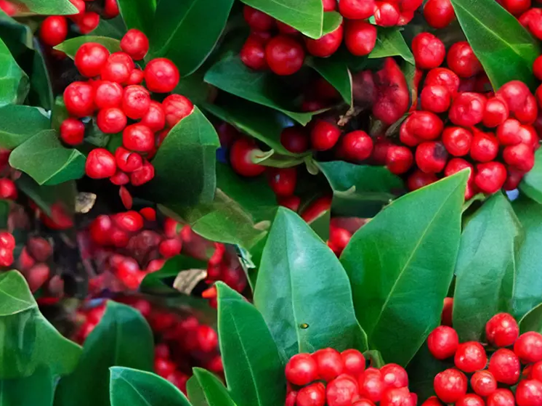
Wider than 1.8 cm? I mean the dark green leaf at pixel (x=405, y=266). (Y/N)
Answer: Y
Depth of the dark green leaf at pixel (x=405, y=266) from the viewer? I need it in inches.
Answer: around 20.9 in
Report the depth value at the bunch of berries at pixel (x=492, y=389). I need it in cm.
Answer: around 50.7 cm
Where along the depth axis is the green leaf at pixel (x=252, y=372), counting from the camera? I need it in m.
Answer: around 0.505 m
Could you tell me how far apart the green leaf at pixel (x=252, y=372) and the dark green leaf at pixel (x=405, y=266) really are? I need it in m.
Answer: around 0.068 m
